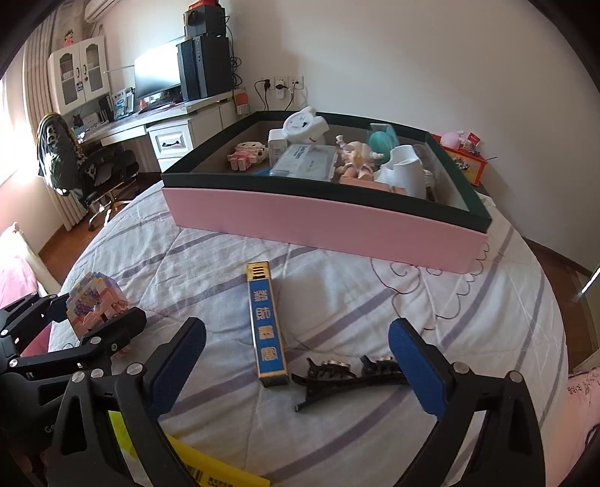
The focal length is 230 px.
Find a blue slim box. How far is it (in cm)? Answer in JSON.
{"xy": [272, 366], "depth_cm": 10.5}
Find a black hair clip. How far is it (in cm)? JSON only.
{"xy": [332, 377], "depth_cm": 10.9}
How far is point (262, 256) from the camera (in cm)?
17.8
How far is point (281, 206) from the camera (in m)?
0.165
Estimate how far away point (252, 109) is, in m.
1.181
